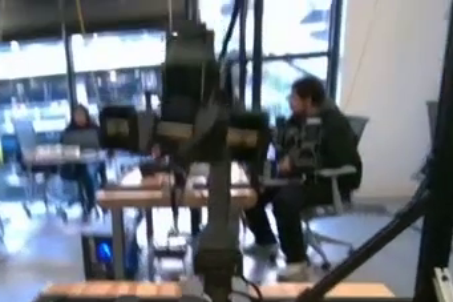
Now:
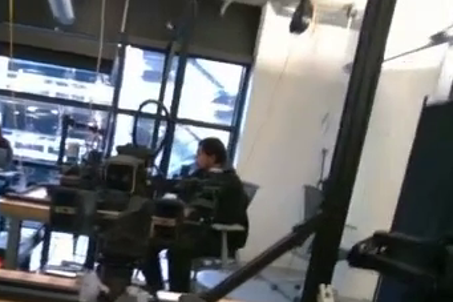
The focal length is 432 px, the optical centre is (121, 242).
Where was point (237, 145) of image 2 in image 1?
[338, 71]
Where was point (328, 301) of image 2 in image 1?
[446, 284]
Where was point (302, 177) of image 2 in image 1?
[423, 92]
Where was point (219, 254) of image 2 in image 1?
[331, 201]
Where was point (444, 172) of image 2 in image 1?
out of view
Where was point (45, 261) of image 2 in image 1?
[151, 234]
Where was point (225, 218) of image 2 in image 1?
[332, 162]
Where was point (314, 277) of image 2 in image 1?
[427, 261]
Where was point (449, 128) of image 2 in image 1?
out of view
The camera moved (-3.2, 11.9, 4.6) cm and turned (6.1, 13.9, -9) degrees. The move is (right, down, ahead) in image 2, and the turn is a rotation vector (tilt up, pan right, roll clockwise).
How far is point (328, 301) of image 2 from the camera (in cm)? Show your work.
In image 1: (446, 284)
Lens distortion: too large to triangulate
Depth by eye: about 76.2 cm
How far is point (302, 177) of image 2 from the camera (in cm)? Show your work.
In image 1: (423, 92)
Lens distortion: too large to triangulate
Depth by eye: about 431.4 cm
